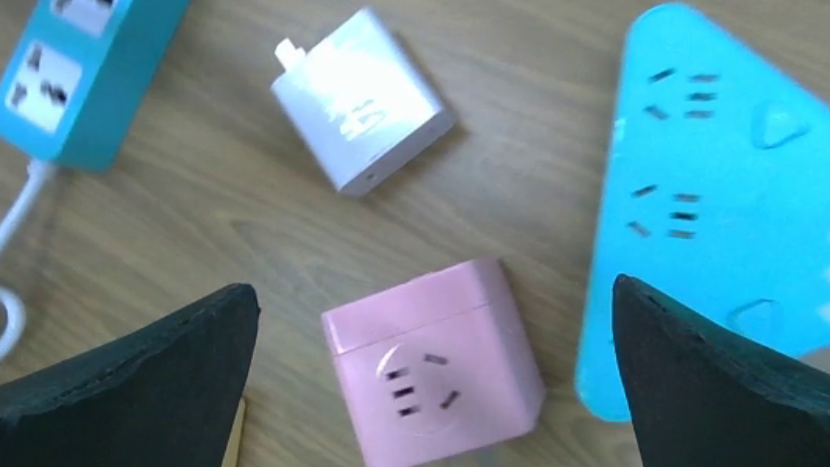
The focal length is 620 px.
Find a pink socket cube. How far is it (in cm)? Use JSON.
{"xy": [439, 377], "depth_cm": 20.3}
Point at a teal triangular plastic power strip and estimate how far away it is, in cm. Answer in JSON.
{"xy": [751, 202], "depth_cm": 20.2}
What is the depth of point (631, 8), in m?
0.25
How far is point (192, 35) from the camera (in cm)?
30.1
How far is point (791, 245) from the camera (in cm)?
19.6
